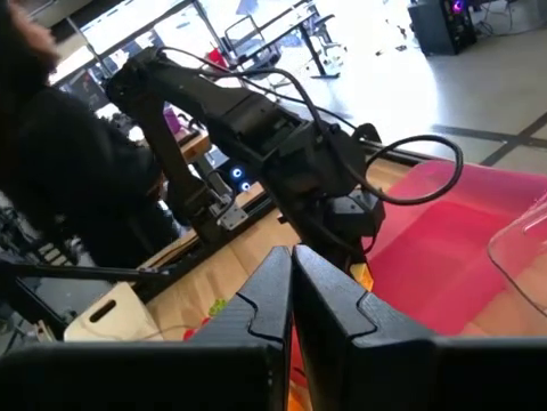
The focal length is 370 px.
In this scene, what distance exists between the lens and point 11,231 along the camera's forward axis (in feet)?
5.61

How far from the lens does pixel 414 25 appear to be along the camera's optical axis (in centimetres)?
360.7

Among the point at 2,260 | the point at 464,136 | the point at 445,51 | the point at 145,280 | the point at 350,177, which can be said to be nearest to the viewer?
the point at 350,177

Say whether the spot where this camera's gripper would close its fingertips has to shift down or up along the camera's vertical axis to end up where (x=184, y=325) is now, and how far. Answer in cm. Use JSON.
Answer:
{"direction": "down", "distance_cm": 19.1}

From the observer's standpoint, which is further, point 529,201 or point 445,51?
point 445,51

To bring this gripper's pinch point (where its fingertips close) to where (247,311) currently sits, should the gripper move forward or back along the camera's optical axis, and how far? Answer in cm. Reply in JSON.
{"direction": "back", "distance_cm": 4.1}

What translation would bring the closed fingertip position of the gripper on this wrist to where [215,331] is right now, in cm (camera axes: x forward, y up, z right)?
(-4.9, -0.2, -1.7)

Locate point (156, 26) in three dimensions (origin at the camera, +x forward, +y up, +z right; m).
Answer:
(3.981, 1.945, -1.276)

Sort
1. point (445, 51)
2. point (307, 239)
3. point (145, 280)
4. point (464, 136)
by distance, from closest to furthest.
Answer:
point (307, 239), point (145, 280), point (464, 136), point (445, 51)

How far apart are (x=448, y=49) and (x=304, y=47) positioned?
171.4cm

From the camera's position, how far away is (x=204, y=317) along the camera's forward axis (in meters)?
0.63

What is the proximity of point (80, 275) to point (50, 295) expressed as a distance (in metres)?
0.09

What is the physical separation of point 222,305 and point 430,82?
3.30 m

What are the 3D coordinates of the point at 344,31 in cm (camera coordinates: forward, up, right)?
(452.7, 212.0, 86.5)

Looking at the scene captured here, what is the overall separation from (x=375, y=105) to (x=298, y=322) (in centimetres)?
371.2

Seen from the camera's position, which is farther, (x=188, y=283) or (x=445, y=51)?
(x=445, y=51)

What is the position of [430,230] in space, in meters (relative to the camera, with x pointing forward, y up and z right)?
(0.525, -0.034, 0.219)

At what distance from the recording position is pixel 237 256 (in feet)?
2.42

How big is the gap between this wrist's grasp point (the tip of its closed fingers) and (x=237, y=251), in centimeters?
65.0

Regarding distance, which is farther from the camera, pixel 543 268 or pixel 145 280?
pixel 145 280

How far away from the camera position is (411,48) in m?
4.08

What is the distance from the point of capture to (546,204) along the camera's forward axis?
0.37m

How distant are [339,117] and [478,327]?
11.175 ft

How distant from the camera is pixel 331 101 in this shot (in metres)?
4.29

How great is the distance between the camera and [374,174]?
2.383 ft

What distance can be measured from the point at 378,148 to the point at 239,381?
788mm

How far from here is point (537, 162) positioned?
1.87 m
